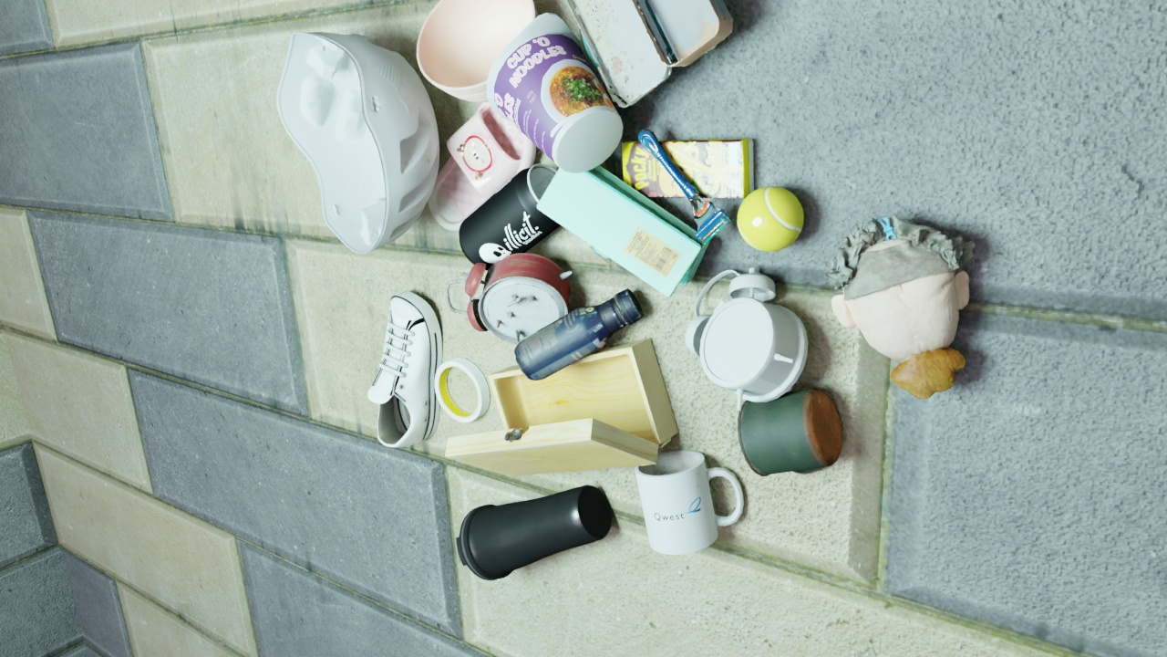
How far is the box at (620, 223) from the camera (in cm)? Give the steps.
Opposite edges: (552, 178), (694, 272)
Actual size across the line of sight: about 18.8 cm
Size in pixels = sqrt((694 - 552)^2 + (272 - 178)^2) = 170 px
Focal length: about 840 px
Depth = focal length * actual size / size in pixels = 840 * 18.8 / 170 = 92.9 cm
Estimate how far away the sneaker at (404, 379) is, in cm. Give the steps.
Opposite edges: (409, 291), (399, 447)
Actual size across the line of sight: about 23.1 cm
Size in pixels = sqrt((409 - 399)^2 + (447 - 291)^2) = 156 px
Depth = focal length * actual size / size in pixels = 840 * 23.1 / 156 = 124.4 cm
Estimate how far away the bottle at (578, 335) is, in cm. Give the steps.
Opposite edges: (518, 365), (639, 303)
Actual size across the line of sight: about 16.2 cm
Size in pixels = sqrt((639 - 518)^2 + (365 - 303)^2) = 136 px
Depth = focal length * actual size / size in pixels = 840 * 16.2 / 136 = 100.1 cm
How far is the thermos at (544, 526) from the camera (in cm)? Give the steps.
Opposite edges: (458, 555), (607, 497)
Actual size across the line of sight: about 22.0 cm
Size in pixels = sqrt((607 - 458)^2 + (555 - 497)^2) = 160 px
Depth = focal length * actual size / size in pixels = 840 * 22.0 / 160 = 115.5 cm
